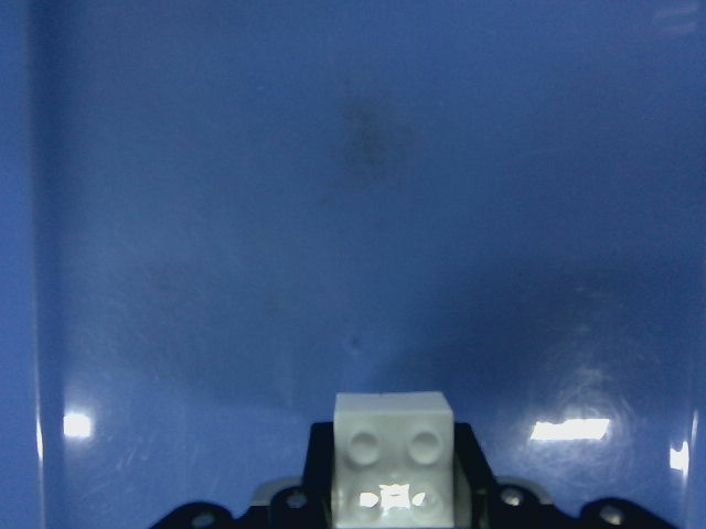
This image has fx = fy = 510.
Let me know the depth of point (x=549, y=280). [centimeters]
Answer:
16.3 centimeters from the camera.
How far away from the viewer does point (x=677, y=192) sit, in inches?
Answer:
I'd say 6.3 inches.
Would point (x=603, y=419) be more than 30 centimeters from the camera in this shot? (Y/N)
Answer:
N.
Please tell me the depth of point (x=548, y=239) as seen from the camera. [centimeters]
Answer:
The depth is 16.2 centimeters.
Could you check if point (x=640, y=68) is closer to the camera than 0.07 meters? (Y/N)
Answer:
N.
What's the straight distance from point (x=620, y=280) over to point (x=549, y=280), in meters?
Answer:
They're about 0.022 meters apart.
